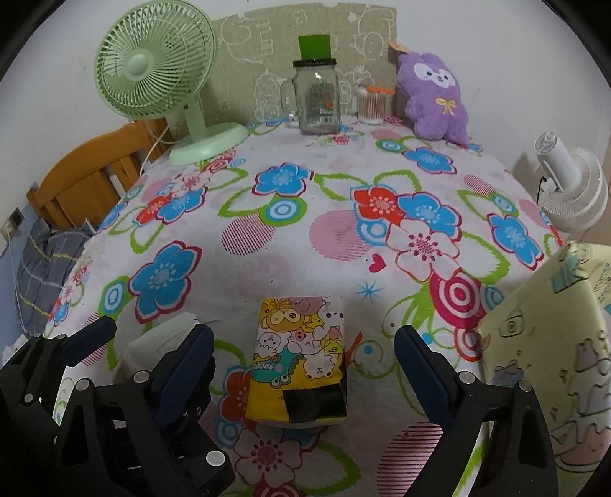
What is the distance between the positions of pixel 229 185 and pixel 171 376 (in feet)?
0.861

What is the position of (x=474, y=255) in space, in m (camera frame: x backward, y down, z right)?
(-0.174, 0.004, 0.153)

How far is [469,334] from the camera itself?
12.9 centimetres

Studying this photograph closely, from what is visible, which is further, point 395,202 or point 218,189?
point 218,189

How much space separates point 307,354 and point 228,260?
0.386 feet

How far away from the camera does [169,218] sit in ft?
0.850

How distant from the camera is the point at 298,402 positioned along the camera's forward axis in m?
0.097

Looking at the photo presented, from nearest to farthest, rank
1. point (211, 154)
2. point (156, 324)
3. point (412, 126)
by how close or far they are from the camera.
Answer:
point (156, 324) → point (211, 154) → point (412, 126)

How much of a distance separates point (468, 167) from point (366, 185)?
0.636 feet

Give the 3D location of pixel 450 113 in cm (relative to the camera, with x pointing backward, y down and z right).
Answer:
(-31.6, -24.9, 25.9)

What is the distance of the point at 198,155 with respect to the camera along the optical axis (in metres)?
0.368

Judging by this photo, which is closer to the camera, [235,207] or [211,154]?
[235,207]

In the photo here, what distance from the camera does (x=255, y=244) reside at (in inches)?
8.21

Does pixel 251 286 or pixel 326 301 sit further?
pixel 251 286

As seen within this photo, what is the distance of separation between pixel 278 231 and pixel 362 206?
8.7cm

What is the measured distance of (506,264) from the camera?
163mm

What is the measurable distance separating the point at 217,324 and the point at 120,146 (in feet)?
2.067

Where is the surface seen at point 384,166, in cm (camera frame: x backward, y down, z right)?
(-28.7, -10.8, 10.3)

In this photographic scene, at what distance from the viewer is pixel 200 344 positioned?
0.310 feet

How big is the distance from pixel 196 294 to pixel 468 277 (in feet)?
0.740

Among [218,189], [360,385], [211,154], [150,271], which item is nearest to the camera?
[360,385]

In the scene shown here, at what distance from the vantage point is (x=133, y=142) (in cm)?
45.3

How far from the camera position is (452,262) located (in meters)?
0.172
